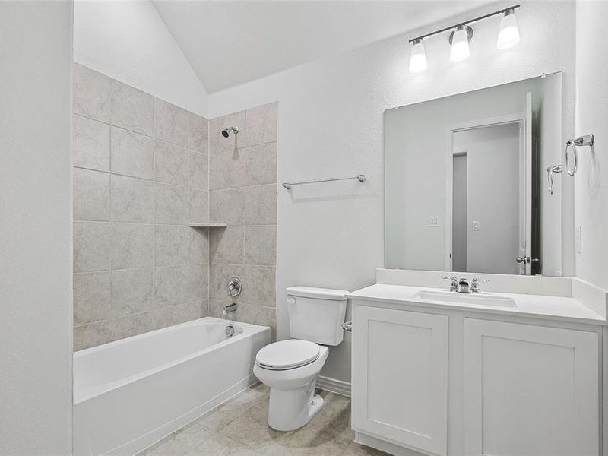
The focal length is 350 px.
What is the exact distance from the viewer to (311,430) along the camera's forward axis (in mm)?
2014

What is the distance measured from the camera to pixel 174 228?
2.79 meters

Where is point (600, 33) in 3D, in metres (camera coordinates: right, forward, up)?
(1.14, 1.39, 0.75)

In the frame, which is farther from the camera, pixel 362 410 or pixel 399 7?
pixel 399 7

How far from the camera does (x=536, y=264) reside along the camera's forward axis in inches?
73.8

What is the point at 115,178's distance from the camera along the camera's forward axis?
2.37m

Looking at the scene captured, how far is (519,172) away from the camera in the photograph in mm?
1927

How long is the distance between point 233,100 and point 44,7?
7.69 ft

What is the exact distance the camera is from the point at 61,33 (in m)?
0.79

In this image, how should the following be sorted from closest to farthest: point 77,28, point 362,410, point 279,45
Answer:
point 362,410, point 77,28, point 279,45

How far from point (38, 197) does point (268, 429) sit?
1807 millimetres

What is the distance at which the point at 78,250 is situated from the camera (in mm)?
2149

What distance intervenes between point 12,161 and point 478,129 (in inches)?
84.4

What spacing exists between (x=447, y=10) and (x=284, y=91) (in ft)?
3.99

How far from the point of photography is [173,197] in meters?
2.79

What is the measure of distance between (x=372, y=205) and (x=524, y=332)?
1.18 m

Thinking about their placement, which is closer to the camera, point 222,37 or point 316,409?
point 316,409

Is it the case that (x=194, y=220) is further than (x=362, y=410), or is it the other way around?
(x=194, y=220)

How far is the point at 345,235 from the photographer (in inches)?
97.5

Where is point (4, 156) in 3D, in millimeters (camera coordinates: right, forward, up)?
(-596, 675, 143)

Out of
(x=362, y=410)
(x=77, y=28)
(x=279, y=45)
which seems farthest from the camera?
(x=279, y=45)

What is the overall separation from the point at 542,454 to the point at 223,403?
1.75 metres

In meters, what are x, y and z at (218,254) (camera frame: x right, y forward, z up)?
(-0.76, 3.06, -0.24)
